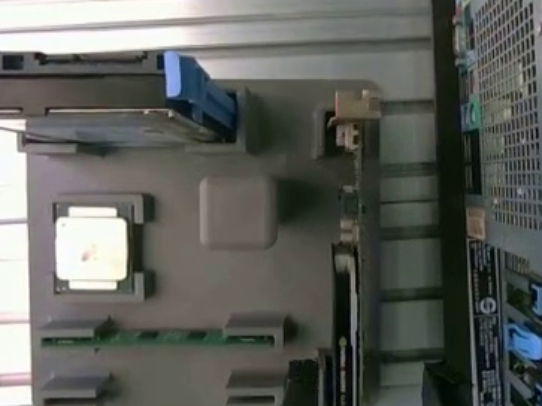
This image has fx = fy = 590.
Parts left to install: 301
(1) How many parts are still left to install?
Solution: There are 301 parts left to install.
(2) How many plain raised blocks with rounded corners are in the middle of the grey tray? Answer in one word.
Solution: One
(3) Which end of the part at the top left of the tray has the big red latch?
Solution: The big latch is blue, not red, and it is on the right end of the part.
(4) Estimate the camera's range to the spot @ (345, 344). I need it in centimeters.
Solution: Approx. 29.4 centimeters.
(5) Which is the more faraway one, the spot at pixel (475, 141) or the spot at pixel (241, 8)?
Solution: The spot at pixel (241, 8).
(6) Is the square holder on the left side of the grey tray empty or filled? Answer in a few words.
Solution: Filled with a silver chip
